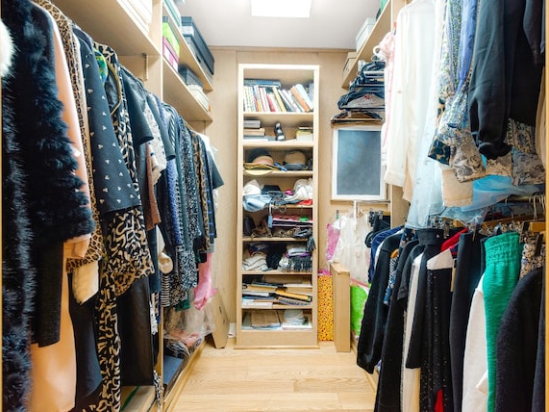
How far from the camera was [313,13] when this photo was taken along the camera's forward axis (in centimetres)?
206

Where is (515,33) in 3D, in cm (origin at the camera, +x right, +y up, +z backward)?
(47, 34, -58)

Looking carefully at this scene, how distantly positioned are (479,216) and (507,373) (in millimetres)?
439

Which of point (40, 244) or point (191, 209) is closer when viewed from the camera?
point (40, 244)

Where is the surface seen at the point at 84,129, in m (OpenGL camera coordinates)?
(-0.43, 0.17, -0.72)

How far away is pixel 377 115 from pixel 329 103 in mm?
506

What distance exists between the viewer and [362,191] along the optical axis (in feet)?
7.83

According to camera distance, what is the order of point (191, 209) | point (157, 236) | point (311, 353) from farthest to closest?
1. point (311, 353)
2. point (191, 209)
3. point (157, 236)

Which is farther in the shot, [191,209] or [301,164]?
[301,164]

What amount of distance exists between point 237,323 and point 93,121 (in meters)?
1.84

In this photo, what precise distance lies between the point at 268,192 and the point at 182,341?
1133 millimetres

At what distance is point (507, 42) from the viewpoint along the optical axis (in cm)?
59

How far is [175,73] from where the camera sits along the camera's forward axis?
162 cm

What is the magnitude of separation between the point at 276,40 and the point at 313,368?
234 centimetres

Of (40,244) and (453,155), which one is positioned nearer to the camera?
(40,244)

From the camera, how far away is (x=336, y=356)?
2.07 metres

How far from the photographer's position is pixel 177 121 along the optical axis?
1.43 meters

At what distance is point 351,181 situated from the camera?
2.40 metres

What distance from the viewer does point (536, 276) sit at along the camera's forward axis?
0.63m

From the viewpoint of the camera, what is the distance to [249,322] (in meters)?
2.35

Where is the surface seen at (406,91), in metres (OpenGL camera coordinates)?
(0.48, 0.41, -1.10)

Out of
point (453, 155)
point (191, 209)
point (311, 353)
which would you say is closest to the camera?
point (453, 155)

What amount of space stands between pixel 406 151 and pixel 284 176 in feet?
4.61
